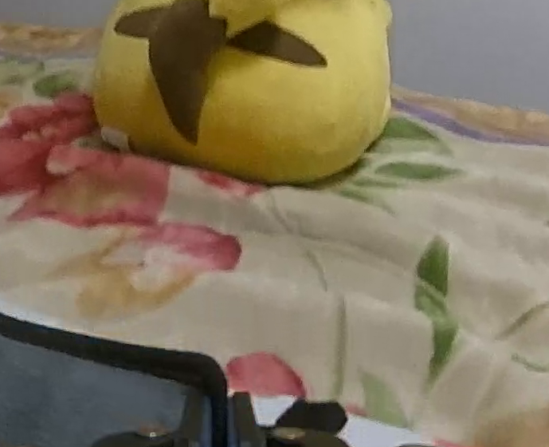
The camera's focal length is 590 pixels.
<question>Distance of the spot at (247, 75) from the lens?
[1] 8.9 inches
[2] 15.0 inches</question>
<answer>2</answer>
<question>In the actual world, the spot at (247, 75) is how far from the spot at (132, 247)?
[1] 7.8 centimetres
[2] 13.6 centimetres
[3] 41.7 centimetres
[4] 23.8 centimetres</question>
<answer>2</answer>
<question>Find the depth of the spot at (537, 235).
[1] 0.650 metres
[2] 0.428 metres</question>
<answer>2</answer>
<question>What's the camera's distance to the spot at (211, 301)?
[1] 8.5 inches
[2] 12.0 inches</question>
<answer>2</answer>
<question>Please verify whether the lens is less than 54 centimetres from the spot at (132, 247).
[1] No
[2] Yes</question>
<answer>2</answer>
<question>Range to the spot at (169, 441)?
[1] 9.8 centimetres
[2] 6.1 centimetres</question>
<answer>1</answer>
